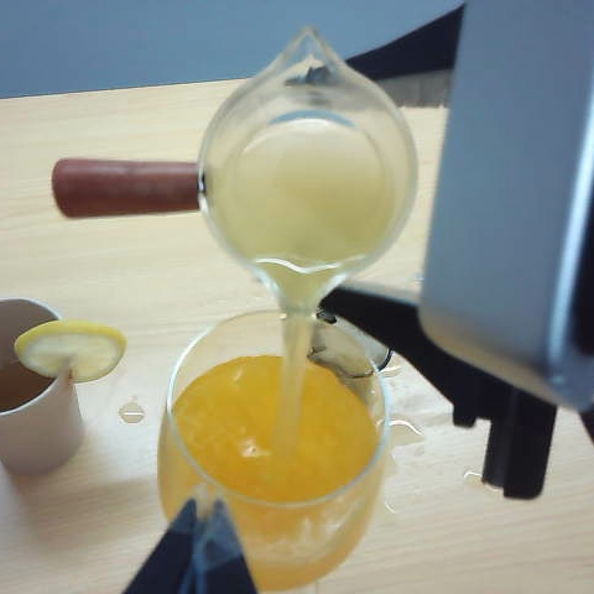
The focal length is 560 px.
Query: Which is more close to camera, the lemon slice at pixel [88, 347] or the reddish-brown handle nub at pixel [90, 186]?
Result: the reddish-brown handle nub
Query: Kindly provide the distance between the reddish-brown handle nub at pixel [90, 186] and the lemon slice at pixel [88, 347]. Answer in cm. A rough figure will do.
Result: 14 centimeters
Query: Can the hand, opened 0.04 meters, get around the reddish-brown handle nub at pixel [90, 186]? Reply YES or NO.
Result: YES
